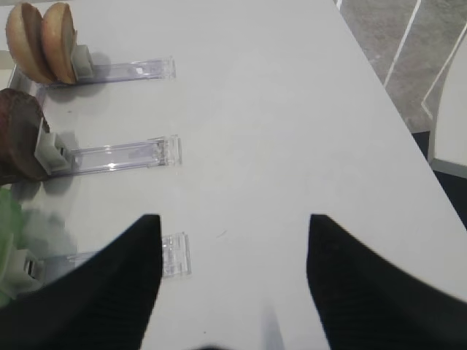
How far left or right should I steer the arm to line up with the blurred lettuce located at <5, 240>? 0.165 m left
How deep is the blurred lettuce located at <5, 240> relative to the fingertips, in the gripper's pointing direction? 0.117 m
Should the arm shift up or down, in the image from its camera, to be aimed at the blurred lettuce located at <5, 240>? Down
